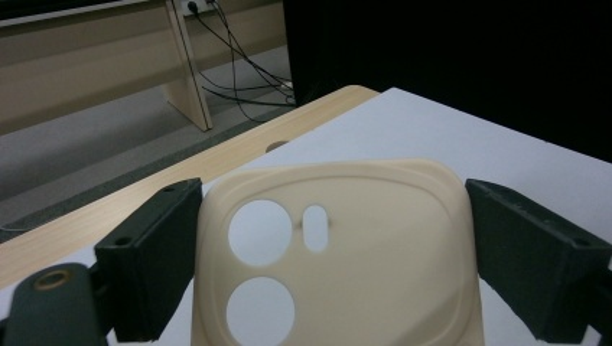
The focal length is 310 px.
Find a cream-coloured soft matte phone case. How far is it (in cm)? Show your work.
Location: (377, 283)
Endpoints: (198, 252), (474, 252)
Size in pixels = 474 - 198 = 276 px
True size ≈ 7.2 cm
Depth = focal length * true size / size in pixels = 310 * 7.2 / 276 = 8.1 cm
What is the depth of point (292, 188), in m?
0.083
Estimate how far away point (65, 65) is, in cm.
125.9
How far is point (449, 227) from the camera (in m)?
0.081
